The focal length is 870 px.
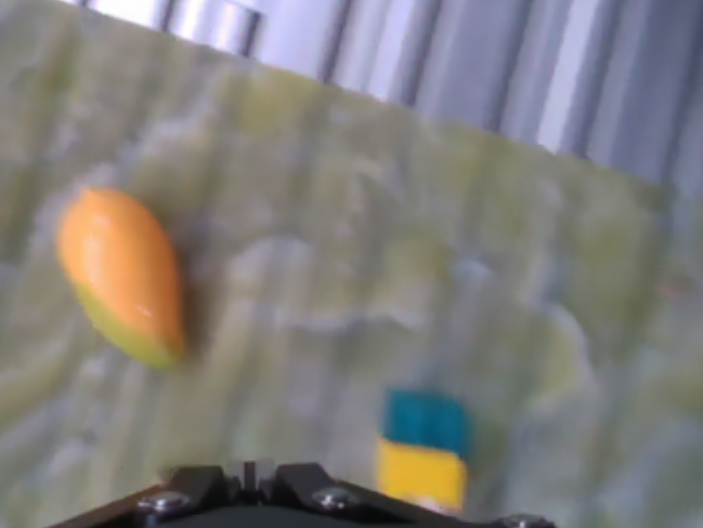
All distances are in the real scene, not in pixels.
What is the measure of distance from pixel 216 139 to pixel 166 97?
3.1 centimetres

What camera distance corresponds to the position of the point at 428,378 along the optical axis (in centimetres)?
39.7

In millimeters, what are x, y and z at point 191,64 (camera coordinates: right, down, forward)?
(-74, -93, 396)

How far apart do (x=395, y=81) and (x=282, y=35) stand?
0.187 feet

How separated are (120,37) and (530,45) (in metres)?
0.19

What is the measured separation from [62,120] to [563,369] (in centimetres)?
25.4

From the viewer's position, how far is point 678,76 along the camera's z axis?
40.8 centimetres

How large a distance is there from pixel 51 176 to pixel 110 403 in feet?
0.36

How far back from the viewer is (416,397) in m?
0.38

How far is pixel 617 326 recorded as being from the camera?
1.314 ft

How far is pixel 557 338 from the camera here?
39.9cm

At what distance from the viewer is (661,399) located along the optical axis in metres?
0.40

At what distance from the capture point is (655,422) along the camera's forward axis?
1.311ft

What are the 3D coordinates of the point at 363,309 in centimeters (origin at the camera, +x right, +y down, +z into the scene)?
(0.5, 2.0, 39.7)

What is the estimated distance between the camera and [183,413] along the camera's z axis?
393mm

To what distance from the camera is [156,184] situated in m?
0.40

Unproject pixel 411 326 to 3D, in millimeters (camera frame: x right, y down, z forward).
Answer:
(27, 28, 397)

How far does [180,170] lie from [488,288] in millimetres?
150
